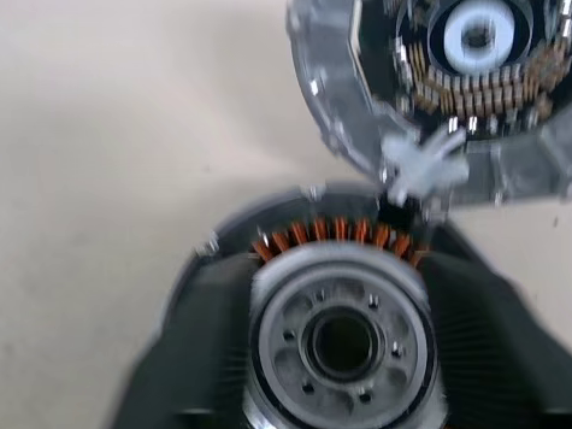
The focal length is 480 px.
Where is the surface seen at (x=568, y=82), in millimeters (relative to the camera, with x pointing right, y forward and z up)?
(65, 108, 30)

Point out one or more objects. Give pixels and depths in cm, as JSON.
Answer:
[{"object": "lid", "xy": [481, 43], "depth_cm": 11.2}, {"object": "motor housing", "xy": [341, 346], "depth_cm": 12.0}]

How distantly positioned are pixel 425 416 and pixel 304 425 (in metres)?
0.029

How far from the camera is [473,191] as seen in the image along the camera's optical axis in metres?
0.127

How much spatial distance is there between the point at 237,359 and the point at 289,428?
5.0 cm

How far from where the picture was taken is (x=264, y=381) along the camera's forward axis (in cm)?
11.6

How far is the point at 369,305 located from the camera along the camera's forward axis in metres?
0.125

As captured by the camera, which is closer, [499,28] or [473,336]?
[473,336]

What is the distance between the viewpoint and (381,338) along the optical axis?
0.121 meters

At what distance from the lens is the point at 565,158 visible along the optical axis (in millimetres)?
114

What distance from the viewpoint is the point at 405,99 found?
0.124m

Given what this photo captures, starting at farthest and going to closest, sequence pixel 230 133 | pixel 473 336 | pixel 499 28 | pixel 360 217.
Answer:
pixel 230 133, pixel 360 217, pixel 499 28, pixel 473 336

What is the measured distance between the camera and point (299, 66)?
0.414ft

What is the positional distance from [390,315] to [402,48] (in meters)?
0.068

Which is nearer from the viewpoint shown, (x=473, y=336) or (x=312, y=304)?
(x=473, y=336)

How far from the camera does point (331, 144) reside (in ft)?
0.437

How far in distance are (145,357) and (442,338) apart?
0.052 metres

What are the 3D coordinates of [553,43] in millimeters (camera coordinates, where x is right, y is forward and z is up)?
(61, 106, 39)
